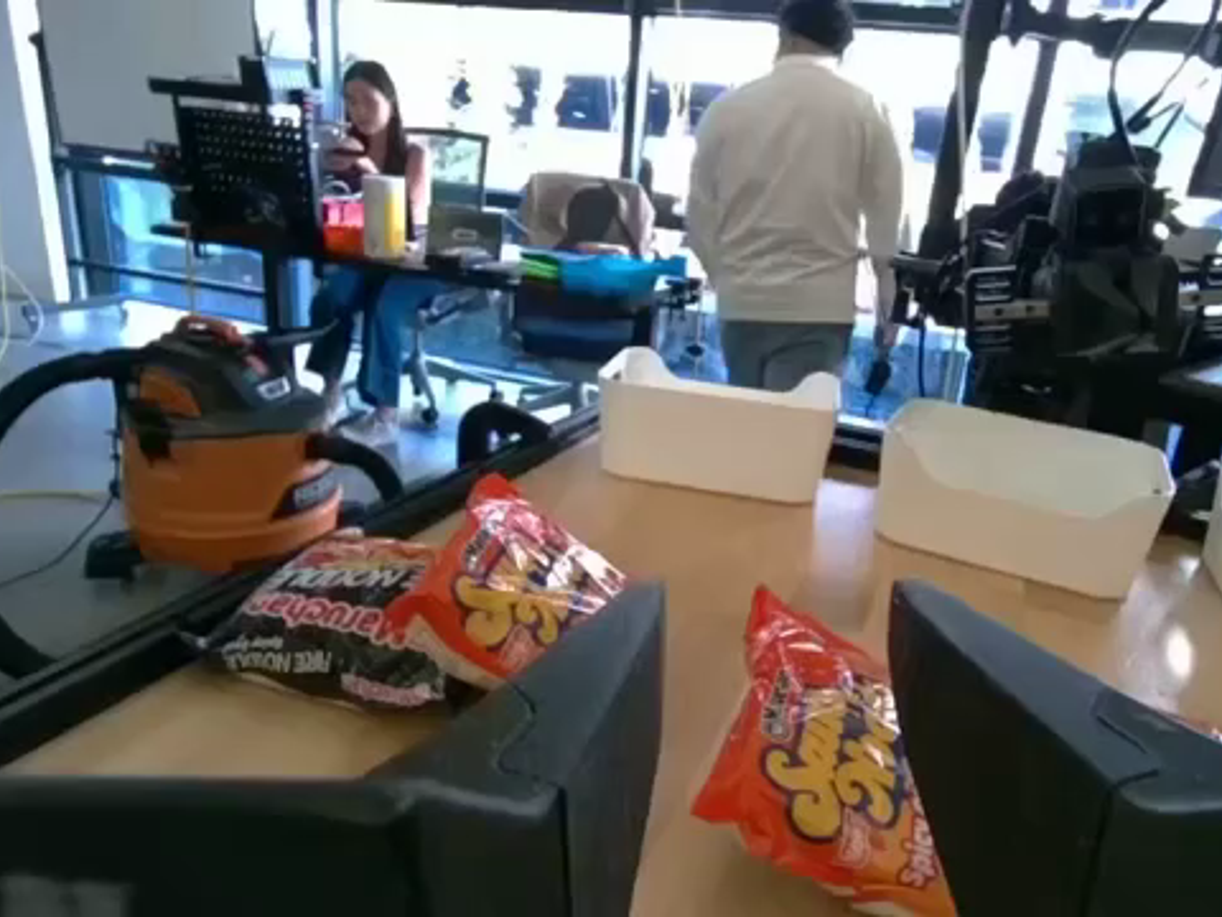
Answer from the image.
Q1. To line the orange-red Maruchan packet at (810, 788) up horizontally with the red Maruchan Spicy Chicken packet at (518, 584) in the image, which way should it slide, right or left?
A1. left

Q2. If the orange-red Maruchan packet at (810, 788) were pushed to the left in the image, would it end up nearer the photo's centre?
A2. yes

